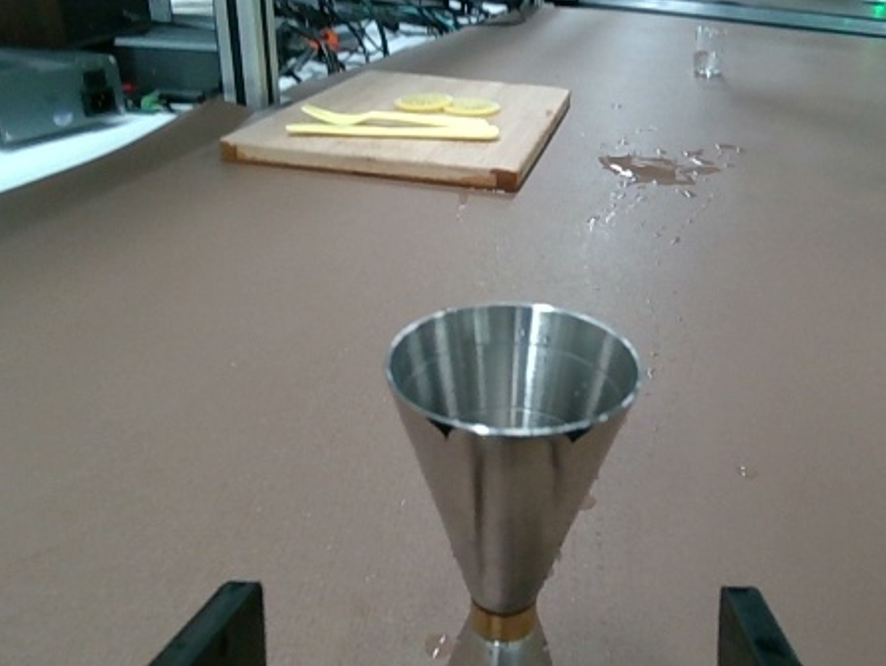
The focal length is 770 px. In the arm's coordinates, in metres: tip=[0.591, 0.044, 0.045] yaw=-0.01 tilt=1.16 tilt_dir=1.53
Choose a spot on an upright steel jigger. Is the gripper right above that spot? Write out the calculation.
Upright steel jigger: pixel (509, 519)
Going straight down, the gripper lands at: (494, 620)
Gap right in the picture ≈ 0.003 m
Gap up in the picture ≈ -0.013 m (measured in the arm's xy plane; from this camera angle, the point appears above the landing spot)
Picture right, in the arm's axes = (cos(yaw), sin(yaw)) = (cos(-0.01), sin(-0.01)) = (1.000, -0.010)
Picture up, in the arm's axes = (-sin(yaw), cos(yaw)) = (0.010, 1.000)
Move = gap right × picture right + gap up × picture up = 0.003 × (1.000, -0.010) + (-0.013) × (0.010, 1.000) = (0.003, -0.013) m
Target = tip + move = (0.591, 0.044) + (0.003, -0.013) = (0.594, 0.031) m
Distance to move = √(0.003² + (-0.013)²) = 0.013 m
Lined up (within 0.02 m)? 0.013 < 0.02, so yes
